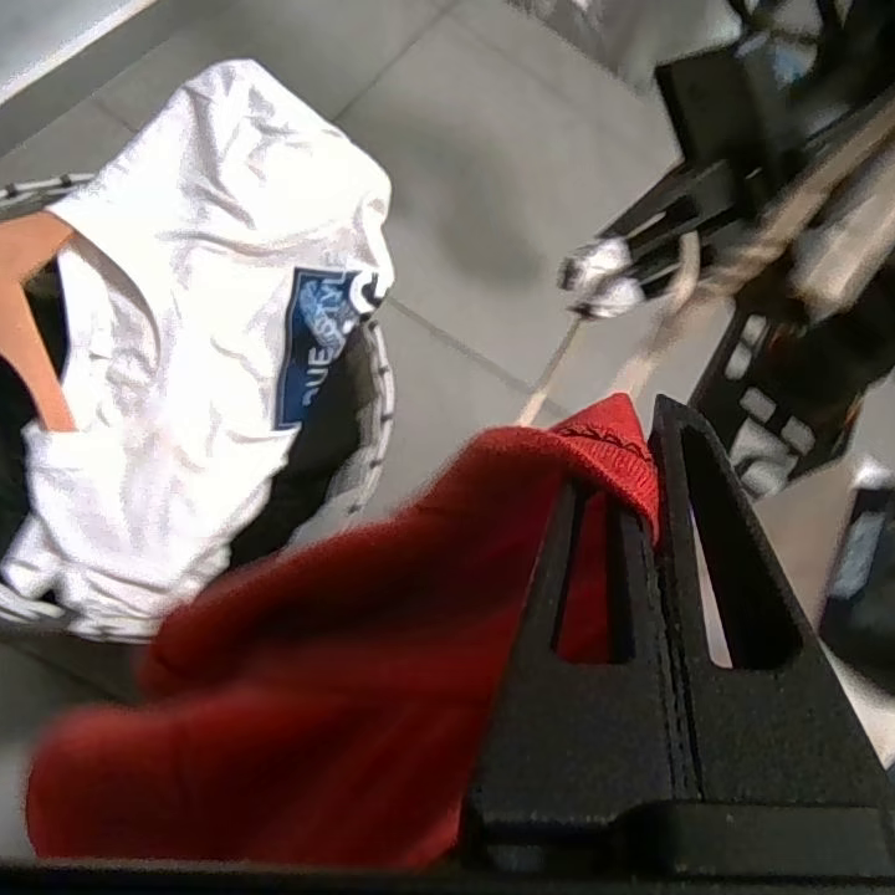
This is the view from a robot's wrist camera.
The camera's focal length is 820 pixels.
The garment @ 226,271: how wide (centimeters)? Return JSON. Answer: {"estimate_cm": 21.1}
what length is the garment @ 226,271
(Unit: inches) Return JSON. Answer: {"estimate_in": 17.0}
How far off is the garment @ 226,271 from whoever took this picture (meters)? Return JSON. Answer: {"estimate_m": 0.645}
